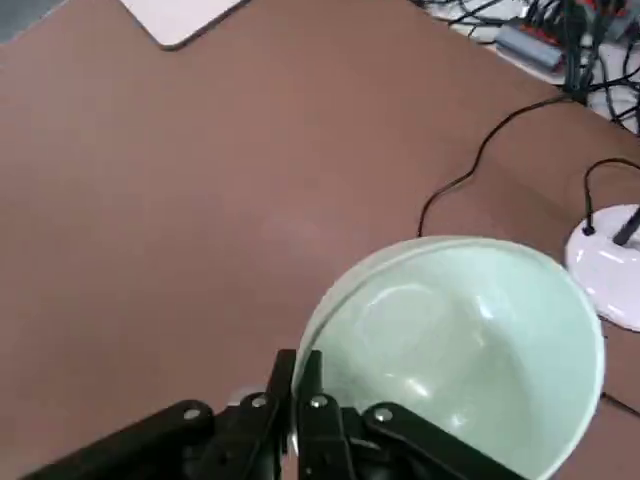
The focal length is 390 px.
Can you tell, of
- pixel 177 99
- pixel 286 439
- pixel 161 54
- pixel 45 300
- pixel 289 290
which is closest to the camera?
pixel 286 439

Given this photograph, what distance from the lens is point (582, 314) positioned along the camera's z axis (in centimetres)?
14.1

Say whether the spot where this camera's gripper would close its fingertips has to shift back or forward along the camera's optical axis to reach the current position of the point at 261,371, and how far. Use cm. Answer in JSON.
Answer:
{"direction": "forward", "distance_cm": 28.0}

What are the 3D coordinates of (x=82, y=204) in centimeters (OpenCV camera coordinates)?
(-36.9, -6.3, 59.3)

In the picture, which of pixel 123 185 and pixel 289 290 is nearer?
pixel 289 290

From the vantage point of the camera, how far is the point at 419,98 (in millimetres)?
537

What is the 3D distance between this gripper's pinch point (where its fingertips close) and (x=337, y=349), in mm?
25

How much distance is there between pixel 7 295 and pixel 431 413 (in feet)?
2.068

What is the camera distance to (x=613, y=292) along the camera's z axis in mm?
385

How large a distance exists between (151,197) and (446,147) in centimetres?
42.0

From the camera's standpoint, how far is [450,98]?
0.526 metres

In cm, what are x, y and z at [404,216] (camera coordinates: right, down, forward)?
(10.1, -3.5, 47.3)

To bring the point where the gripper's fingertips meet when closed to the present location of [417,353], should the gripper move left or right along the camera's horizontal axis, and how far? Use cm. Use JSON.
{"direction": "right", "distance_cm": 5.3}

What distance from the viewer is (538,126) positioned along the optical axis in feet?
1.581

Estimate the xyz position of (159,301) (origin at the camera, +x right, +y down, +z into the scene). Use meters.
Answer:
(-0.209, 0.072, 0.498)

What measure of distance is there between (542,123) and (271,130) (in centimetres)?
36.2

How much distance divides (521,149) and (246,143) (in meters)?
0.371

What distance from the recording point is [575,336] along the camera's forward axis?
145 millimetres

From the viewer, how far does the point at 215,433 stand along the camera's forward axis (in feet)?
0.333

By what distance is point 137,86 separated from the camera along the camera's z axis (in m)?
0.675

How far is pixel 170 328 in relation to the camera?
1.577ft

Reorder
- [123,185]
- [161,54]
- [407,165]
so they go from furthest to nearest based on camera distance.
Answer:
[161,54], [123,185], [407,165]

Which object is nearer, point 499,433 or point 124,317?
point 499,433

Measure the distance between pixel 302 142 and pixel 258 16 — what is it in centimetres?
30.1

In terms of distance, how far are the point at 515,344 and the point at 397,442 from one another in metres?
0.095

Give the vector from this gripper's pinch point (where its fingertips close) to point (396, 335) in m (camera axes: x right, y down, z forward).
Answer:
(0.042, -0.009, 0.021)
